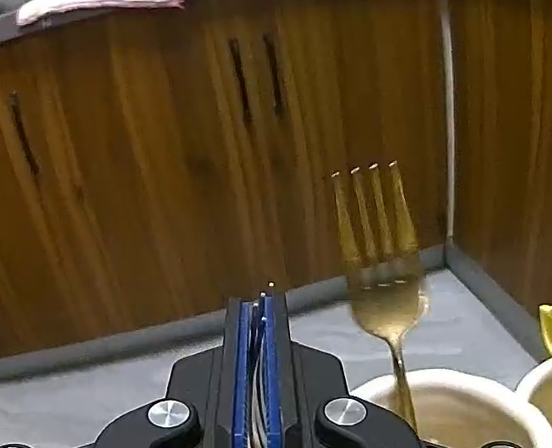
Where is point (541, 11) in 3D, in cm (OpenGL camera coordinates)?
(41.7, 32.2, -66.9)

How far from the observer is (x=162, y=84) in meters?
0.86

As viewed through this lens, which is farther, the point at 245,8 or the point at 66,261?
the point at 66,261

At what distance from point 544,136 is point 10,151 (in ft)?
3.06

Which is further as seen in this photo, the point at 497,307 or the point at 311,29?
the point at 497,307

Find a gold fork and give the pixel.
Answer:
(380, 238)

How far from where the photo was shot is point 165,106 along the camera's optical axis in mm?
880

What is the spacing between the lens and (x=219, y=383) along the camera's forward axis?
0.290 ft

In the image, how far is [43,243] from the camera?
933mm

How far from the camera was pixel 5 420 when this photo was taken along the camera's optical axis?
3.216ft

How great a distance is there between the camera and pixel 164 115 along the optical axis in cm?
88.7

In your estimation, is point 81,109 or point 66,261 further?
point 66,261

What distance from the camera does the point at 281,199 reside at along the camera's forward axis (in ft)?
3.38

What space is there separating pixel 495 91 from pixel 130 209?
722 millimetres

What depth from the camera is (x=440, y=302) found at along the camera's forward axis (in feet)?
3.84

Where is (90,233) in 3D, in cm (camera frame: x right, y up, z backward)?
(-36.1, -2.3, -95.2)

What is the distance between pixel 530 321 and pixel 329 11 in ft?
2.38

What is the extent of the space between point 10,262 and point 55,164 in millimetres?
237
